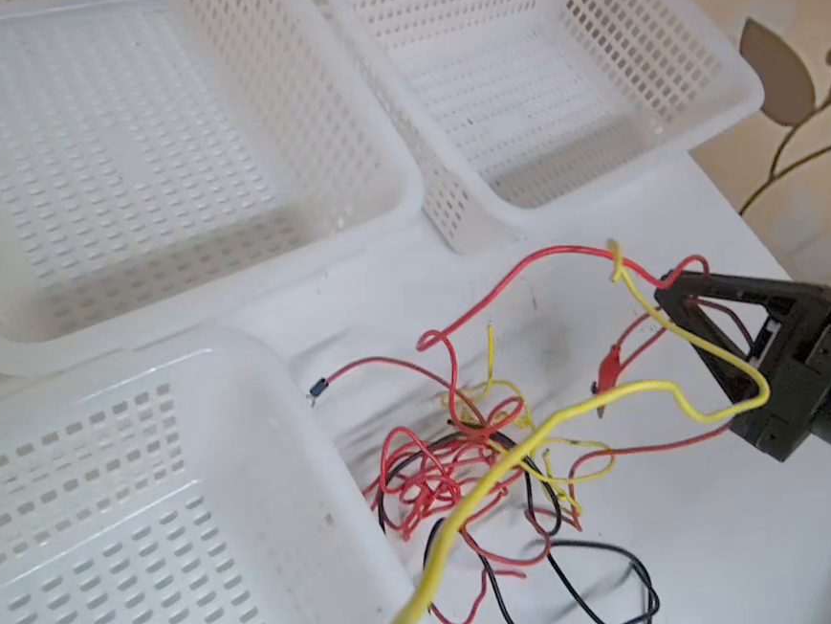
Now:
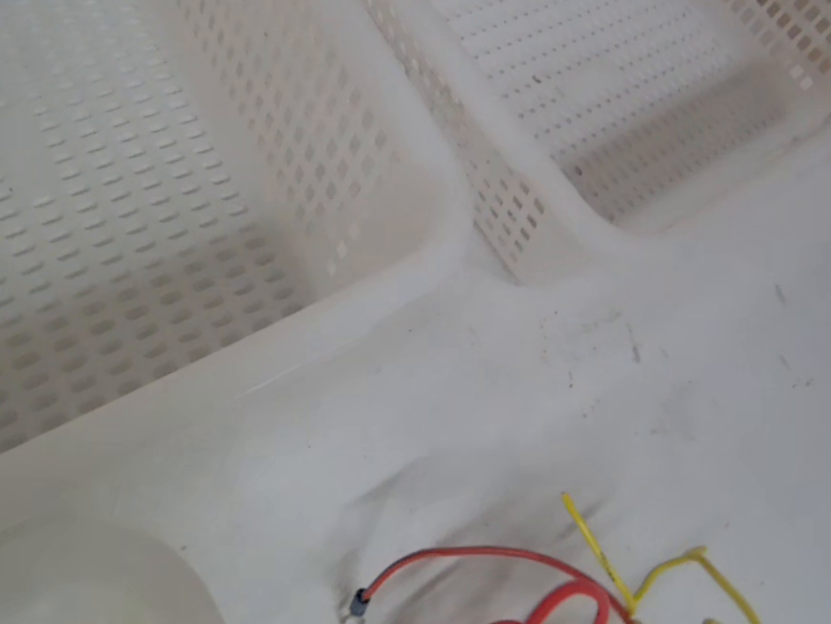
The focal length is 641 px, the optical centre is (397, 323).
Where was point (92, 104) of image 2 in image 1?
[169, 126]
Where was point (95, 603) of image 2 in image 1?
[224, 374]
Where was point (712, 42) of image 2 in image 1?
[596, 100]
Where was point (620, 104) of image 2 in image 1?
[528, 140]
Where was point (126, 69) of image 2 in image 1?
[190, 103]
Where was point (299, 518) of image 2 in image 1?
[312, 389]
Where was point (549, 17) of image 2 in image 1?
[479, 79]
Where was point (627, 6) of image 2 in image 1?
[535, 73]
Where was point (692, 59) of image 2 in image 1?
[581, 111]
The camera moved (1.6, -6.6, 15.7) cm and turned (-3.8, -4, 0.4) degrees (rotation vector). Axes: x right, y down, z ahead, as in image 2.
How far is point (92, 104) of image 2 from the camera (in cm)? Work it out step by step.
In image 1: (169, 126)
Lens distortion: small, but non-square pixels can throw off triangulation
Depth by eye ≈ 32.4 cm
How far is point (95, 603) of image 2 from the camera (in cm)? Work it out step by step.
In image 1: (224, 374)
Lens distortion: small, but non-square pixels can throw off triangulation
Depth by eye ≈ 16.7 cm
